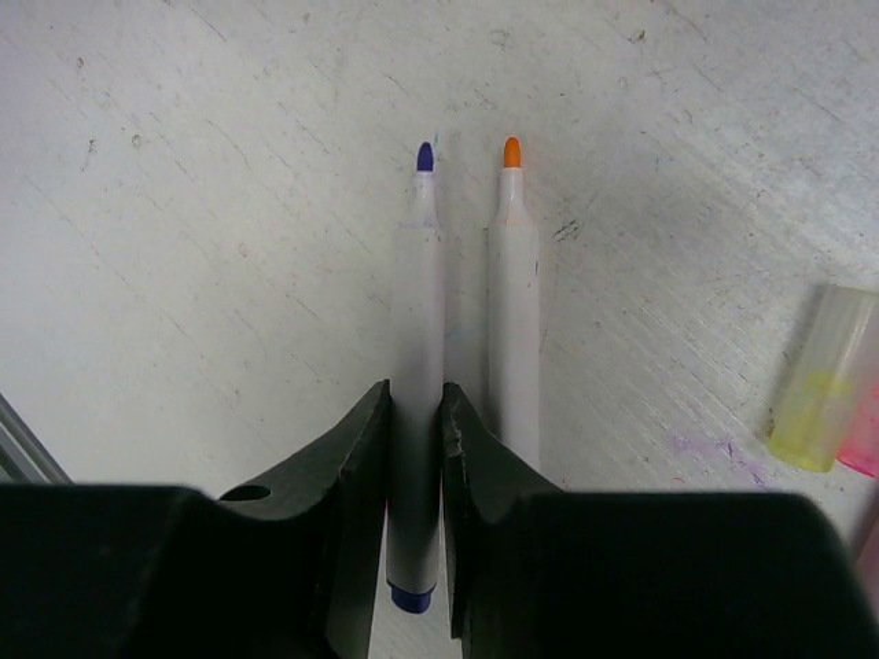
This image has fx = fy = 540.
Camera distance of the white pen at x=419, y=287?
12.8 cm
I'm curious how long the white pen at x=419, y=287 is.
11.6 cm
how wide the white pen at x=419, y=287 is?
1.2 cm
